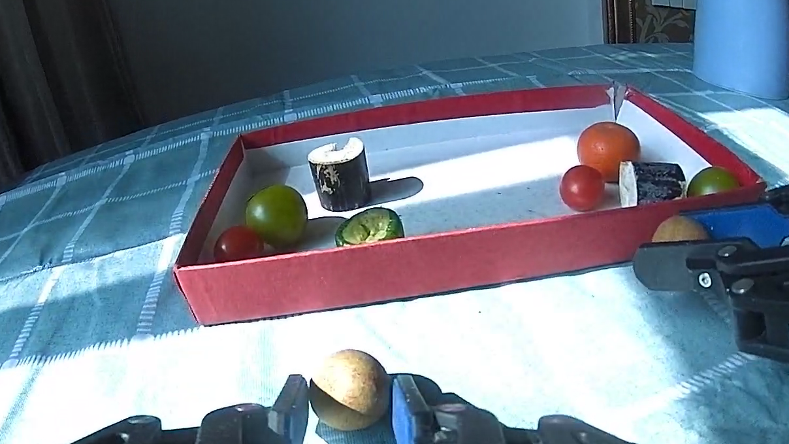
### If the photo were cut vertically halfway between the blue kettle near <741, 61> and the cut green fruit near <378, 223>, would the cut green fruit near <378, 223> be on the left or right piece?
left

### If a grayscale depth render shows close things white and distant things black, which would be whiter, the blue kettle near <741, 61> or the tan round fruit near <349, 391>?
the tan round fruit

### Would pulling the blue kettle near <741, 61> to the left bring it closer to the centre of the photo?
yes

### Suppose a depth sensor's output is colored so far things are bright and near things are dark. Which of the tan round fruit near <349, 391> or the green tomato near <276, 211> shows up brighter?
the green tomato

### Suppose a cable pulls the blue kettle near <741, 61> and the green tomato near <276, 211> toward the lens at the same speed. Does the green tomato near <276, 211> arrive first?
yes

### Would light from a torch held at the tan round fruit near <349, 391> have to travel right or left across the picture to reach the red tomato near <581, 187>?
right

